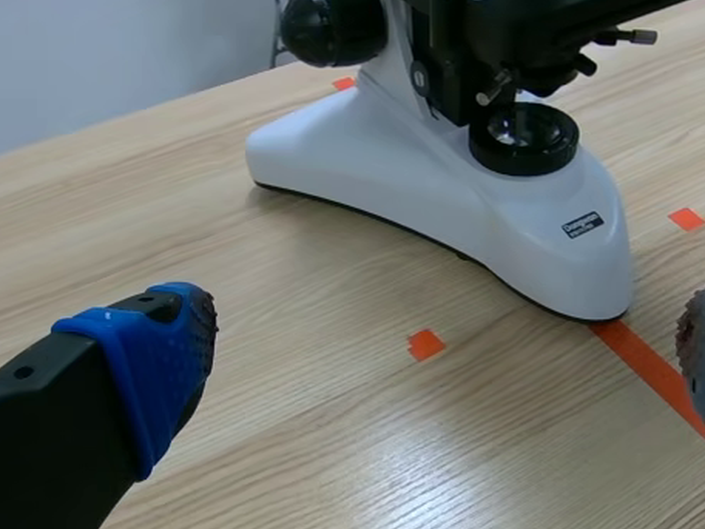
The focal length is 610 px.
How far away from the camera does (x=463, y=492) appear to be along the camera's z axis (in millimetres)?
286

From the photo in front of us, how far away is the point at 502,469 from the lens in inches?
11.50

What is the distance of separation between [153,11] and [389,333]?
1324mm

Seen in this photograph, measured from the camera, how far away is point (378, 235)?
0.432m

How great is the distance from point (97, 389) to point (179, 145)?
49.0 cm

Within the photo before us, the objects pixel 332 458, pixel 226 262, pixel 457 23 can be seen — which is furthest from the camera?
pixel 226 262

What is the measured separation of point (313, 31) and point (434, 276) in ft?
0.546

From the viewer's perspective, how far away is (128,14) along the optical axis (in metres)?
1.419

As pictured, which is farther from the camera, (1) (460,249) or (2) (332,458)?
(1) (460,249)

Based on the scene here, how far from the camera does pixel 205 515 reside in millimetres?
294

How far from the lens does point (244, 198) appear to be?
482mm

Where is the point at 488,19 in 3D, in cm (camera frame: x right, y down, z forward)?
(5.4, -9.7, 24.6)

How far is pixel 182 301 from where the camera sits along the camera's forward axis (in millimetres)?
106

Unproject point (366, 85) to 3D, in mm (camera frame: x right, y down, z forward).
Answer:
(10, -122, 429)

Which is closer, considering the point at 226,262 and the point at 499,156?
the point at 499,156

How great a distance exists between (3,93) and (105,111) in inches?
7.98

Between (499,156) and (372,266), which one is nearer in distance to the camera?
(499,156)

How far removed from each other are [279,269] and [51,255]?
17.3 cm

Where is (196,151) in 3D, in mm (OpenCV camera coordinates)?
(-132, -95, 538)

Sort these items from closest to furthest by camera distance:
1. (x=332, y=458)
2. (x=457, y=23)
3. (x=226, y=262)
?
(x=457, y=23)
(x=332, y=458)
(x=226, y=262)

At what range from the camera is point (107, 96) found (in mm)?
1471

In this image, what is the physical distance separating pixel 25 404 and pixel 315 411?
26.6 centimetres

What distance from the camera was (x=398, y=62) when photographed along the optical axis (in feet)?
1.268
